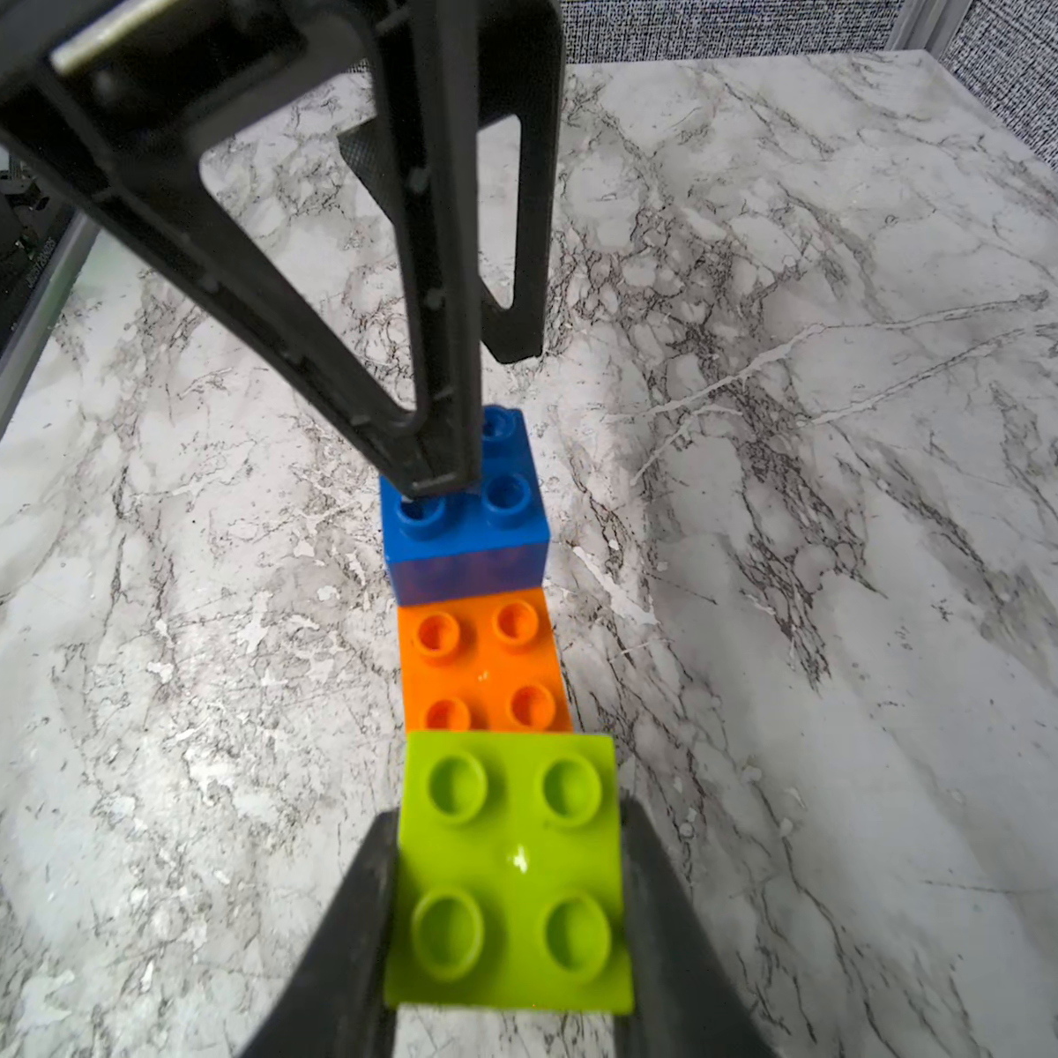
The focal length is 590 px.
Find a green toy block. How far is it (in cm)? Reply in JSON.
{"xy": [508, 894], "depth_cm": 8.0}
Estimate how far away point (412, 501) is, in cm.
11.2
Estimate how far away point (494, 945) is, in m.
0.08
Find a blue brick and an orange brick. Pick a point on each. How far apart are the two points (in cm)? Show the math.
Blue brick: pixel (466, 541), depth ~ 11.2 cm
Orange brick: pixel (478, 651), depth ~ 11.7 cm
Gap across the image ~ 2.1 cm
Depth gap = 11.7 - 11.2 = 0.5 cm
Straight-line distance = sqrt(gap across the image**2 + depth gap**2) = sqrt(2.1**2 + 0.5**2) = 2.2 cm
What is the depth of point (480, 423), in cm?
10.3
